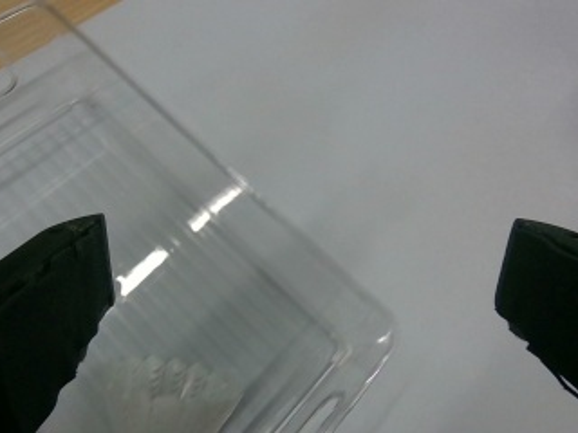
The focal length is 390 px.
Of the spot at x=571, y=65 and the spot at x=232, y=269, which lies nearer to the camera?
Answer: Going with the spot at x=232, y=269.
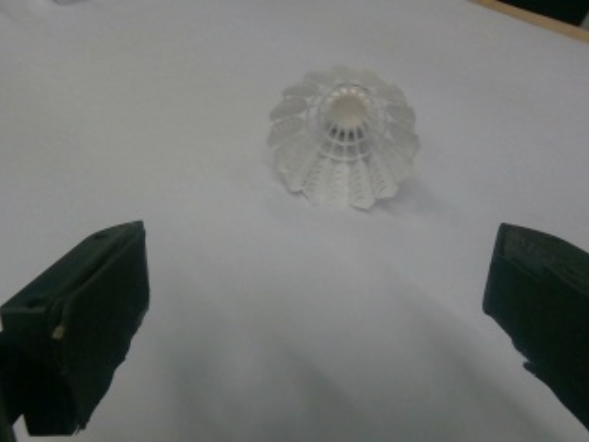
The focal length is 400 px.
Of the spot at x=580, y=413 and the spot at x=219, y=168, which lies nearer to the camera?
Answer: Going with the spot at x=580, y=413.
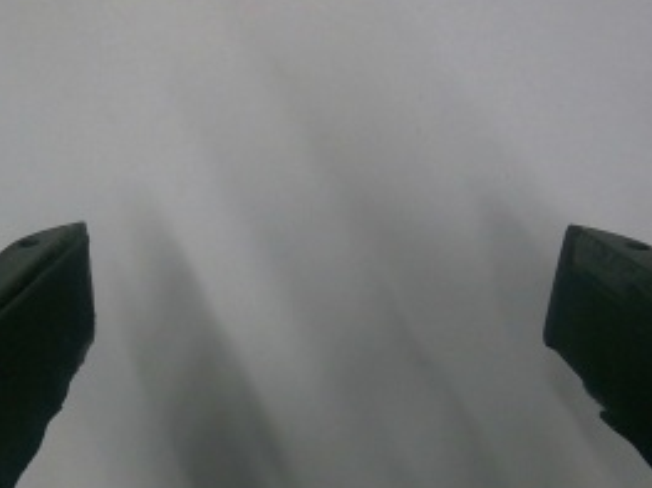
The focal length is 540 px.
Of the spot at x=387, y=380 and the spot at x=373, y=117, which lies nearer to the camera?
Answer: Going with the spot at x=387, y=380.
